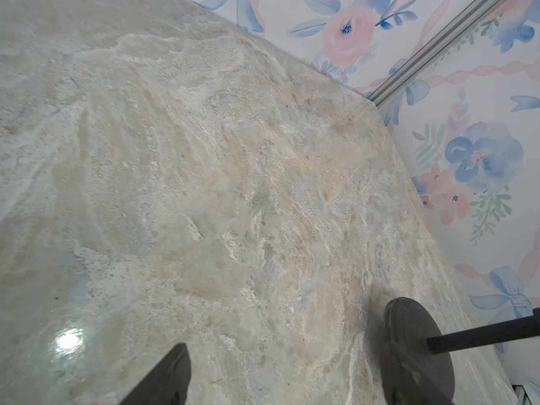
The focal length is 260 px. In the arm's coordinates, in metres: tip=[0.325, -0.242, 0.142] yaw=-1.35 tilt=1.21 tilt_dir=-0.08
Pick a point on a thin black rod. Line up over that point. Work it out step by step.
Thin black rod: pixel (522, 328)
Going straight down, the gripper lands at: (166, 380)
Gap right in the image ≈ 0.265 m
Gap up in the image ≈ 0.042 m
Image right, in the arm's axes = (cos(yaw), sin(yaw)) = (cos(-1.35), sin(-1.35)) = (0.219, -0.976)
Image up, in the arm's axes = (-sin(yaw), cos(yaw)) = (0.976, 0.219)
Move = gap right × image right + gap up × image up = 0.265 × (0.219, -0.976) + 0.042 × (0.976, 0.219) = (0.099, -0.249) m
New position = tip + move = (0.325, -0.242) + (0.099, -0.249) = (0.424, -0.491) m
Distance to move = √(0.099² + (-0.249)²) = 0.268 m
Already lined up (within 0.02 m)? 0.268 ≥ 0.02, so no
